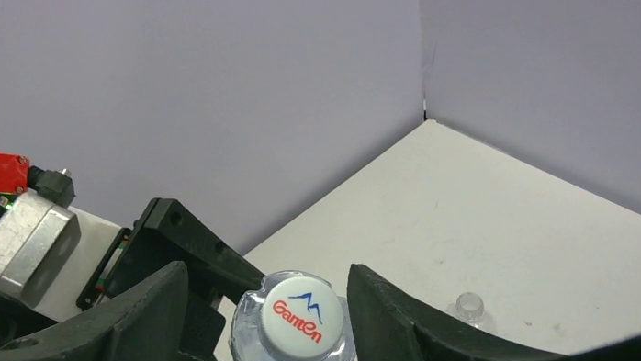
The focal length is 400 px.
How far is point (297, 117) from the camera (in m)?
0.74
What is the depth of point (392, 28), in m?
0.75
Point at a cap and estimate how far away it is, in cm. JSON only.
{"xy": [302, 317], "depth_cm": 14.5}
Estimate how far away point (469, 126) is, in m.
0.85
